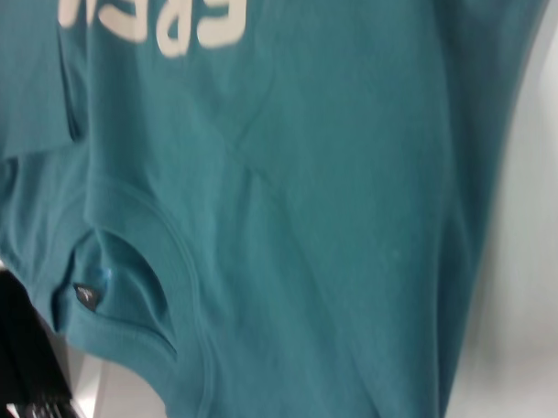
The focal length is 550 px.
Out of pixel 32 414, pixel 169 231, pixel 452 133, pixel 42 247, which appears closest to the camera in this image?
pixel 452 133

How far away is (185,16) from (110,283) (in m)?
0.16

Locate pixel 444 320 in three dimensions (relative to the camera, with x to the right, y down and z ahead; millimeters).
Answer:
(69, 46, 230)

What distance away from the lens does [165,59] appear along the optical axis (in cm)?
30.2

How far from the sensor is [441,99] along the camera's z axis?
0.21 meters

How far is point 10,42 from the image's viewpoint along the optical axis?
40.5 cm

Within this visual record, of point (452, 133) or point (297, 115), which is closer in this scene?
point (452, 133)

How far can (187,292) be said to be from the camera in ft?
0.98

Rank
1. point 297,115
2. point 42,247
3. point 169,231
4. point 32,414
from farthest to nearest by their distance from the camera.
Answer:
point 32,414, point 42,247, point 169,231, point 297,115

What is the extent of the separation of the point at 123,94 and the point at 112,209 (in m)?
0.07

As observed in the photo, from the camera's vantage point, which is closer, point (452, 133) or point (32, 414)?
point (452, 133)

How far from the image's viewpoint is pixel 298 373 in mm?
256

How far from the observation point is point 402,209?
219 millimetres

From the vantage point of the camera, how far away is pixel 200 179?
0.29 meters

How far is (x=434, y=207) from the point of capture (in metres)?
0.22

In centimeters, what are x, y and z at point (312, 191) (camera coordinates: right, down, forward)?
(1.5, -0.8, 24.1)

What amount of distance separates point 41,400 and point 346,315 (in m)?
0.67

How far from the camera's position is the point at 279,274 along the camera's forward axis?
0.26 meters

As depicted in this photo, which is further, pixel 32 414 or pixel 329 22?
pixel 32 414

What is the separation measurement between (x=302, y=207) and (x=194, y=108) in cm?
8.5

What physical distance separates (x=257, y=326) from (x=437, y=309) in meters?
0.09

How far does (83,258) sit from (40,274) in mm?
56

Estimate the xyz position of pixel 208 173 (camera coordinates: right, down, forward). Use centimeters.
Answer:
(-3.6, -1.8, 28.3)
